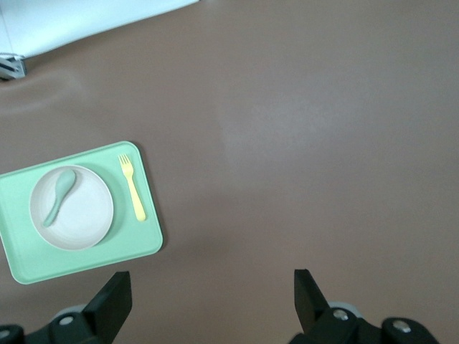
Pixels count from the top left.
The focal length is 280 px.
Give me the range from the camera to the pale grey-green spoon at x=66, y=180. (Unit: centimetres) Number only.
62.5
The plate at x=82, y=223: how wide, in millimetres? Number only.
190
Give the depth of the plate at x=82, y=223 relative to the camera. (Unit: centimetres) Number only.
64.6
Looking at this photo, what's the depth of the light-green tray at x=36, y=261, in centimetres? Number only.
66.1
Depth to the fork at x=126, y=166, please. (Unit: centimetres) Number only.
63.4
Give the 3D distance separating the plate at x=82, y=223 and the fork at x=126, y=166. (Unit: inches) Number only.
6.8
